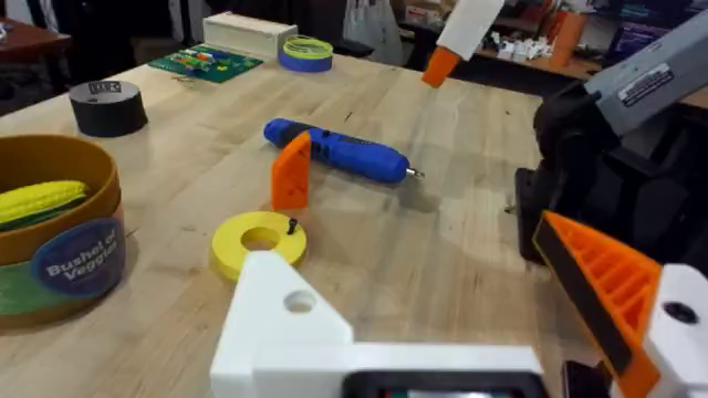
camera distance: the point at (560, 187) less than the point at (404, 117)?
yes
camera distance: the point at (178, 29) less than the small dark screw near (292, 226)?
no
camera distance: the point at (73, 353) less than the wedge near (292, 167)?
yes
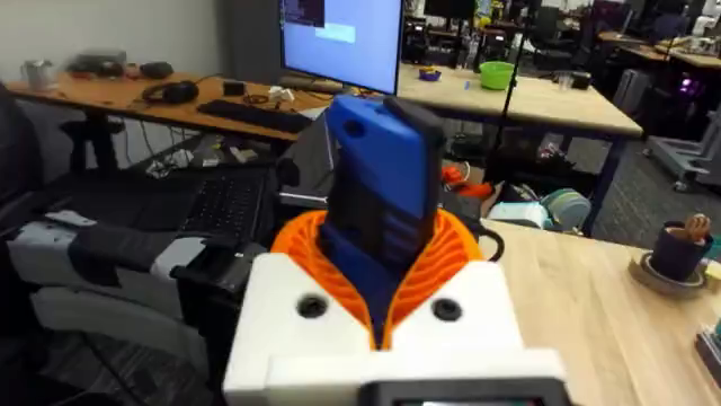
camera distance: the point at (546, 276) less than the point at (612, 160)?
yes
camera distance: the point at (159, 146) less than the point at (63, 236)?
no
